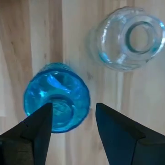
Report the horizontal and vertical correction that brings the gripper in line with the small blue vase at column 57, row 97.
Answer: 1.5 centimeters left and 0.2 centimeters up, then it's aligned.
Forward gap along the tool axis between gripper tips and the small blue vase at column 57, row 97?
Answer: Approximately 1.7 centimeters.
